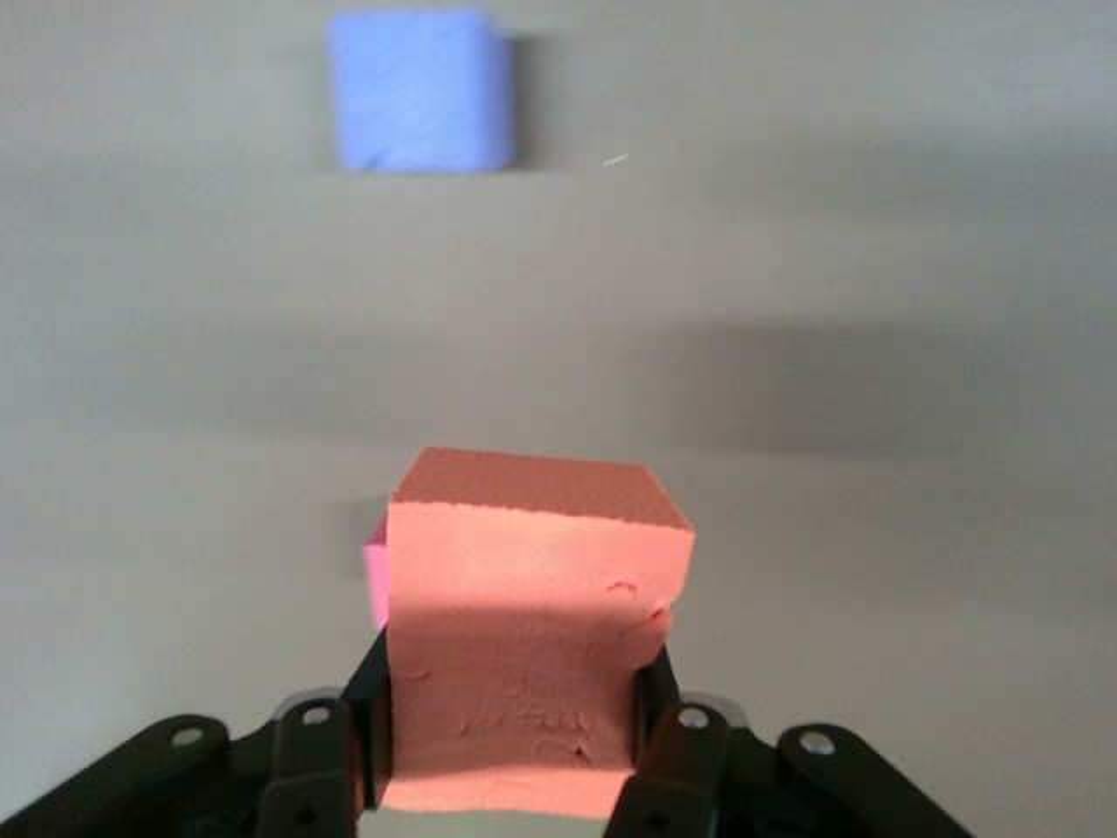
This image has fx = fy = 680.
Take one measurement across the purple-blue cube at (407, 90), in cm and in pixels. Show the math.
Actual size ≈ 8.2 cm
Opposite edges: (334, 90), (512, 90)
Apparent size = 512 − 334 = 178 px
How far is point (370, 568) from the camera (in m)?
0.376
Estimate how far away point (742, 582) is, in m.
0.418
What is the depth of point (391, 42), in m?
0.270
